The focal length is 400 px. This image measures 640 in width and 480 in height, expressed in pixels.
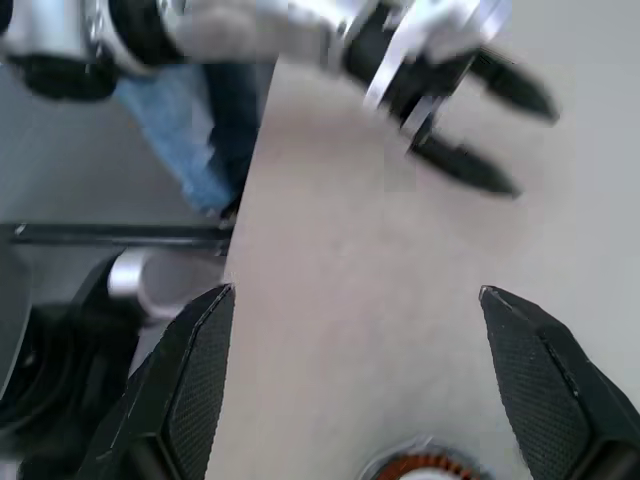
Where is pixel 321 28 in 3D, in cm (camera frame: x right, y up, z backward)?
(0.4, 13.4, -25.0)

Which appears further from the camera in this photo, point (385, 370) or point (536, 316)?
point (385, 370)

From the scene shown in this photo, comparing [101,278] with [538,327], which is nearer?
[538,327]

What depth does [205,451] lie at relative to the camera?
0.075 m

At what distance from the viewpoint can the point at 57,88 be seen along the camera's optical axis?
12.18 inches

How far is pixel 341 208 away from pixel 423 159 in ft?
0.261

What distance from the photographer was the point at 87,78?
301mm

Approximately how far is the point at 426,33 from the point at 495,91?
0.099m

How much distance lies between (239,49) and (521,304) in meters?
0.265

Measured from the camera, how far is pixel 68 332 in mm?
397

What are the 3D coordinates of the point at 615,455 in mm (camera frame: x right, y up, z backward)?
(47, -34, -60)

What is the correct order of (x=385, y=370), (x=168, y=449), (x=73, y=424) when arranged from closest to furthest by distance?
(x=168, y=449) < (x=385, y=370) < (x=73, y=424)

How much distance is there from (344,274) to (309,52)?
15.7cm

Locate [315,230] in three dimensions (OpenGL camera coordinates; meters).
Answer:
(0.001, 0.006, -0.308)

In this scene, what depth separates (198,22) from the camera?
10.33 inches

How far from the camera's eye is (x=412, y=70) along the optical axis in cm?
23.1

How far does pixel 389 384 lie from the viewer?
0.822 feet

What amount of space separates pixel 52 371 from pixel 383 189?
1.149 feet

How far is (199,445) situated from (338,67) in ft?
0.810

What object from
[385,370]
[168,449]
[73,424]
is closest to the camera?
[168,449]

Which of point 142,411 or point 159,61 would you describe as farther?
point 159,61

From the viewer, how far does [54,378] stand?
0.367 metres

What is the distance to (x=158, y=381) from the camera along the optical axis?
68 millimetres
